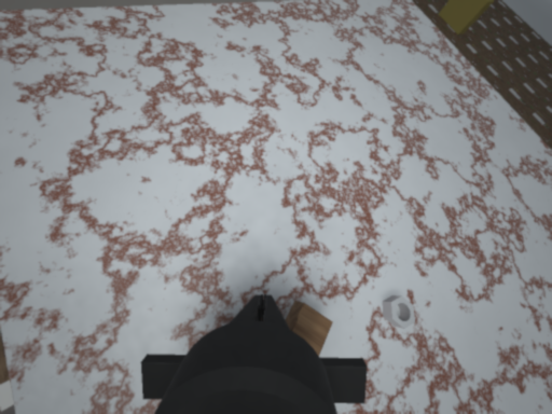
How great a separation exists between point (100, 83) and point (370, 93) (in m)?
0.371

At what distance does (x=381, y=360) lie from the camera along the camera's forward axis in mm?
199

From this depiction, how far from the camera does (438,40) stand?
456mm

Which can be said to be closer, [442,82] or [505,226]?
[505,226]

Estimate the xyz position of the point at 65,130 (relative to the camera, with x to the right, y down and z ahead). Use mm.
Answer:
(-213, -77, 210)

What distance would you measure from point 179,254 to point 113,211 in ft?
0.241

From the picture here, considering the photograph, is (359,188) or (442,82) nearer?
(359,188)

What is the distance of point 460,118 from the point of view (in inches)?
14.61

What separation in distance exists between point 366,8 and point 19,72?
0.577 m

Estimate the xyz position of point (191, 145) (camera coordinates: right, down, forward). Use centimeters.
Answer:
(-9.6, -7.0, 23.5)

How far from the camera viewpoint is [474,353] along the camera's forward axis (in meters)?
0.223

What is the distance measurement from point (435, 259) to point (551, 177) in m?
0.337

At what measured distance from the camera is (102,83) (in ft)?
0.780

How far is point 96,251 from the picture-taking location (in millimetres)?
179

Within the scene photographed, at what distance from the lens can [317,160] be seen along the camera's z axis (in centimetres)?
26.7

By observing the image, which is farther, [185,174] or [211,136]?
[211,136]

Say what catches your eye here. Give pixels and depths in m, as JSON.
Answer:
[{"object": "nut", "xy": [403, 312], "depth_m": 0.216}, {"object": "cube", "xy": [308, 325], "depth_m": 0.169}]

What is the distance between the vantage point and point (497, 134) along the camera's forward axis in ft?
1.243
